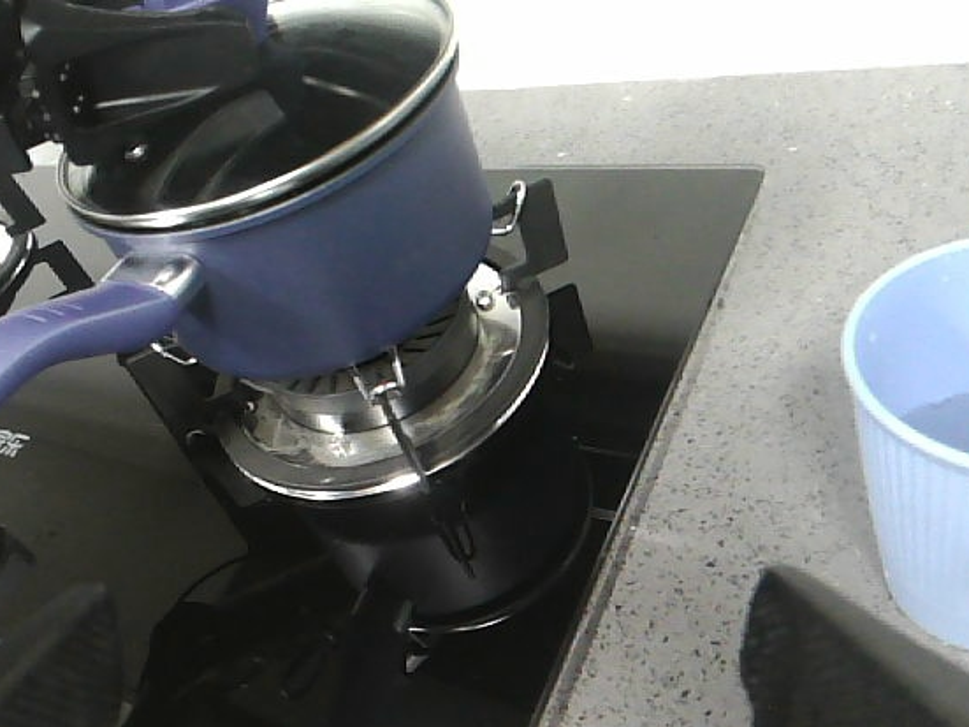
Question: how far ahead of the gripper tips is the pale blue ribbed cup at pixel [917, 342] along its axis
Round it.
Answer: approximately 0.15 m

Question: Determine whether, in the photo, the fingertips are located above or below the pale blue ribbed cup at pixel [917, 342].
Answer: below

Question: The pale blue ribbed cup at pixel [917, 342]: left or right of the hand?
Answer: right

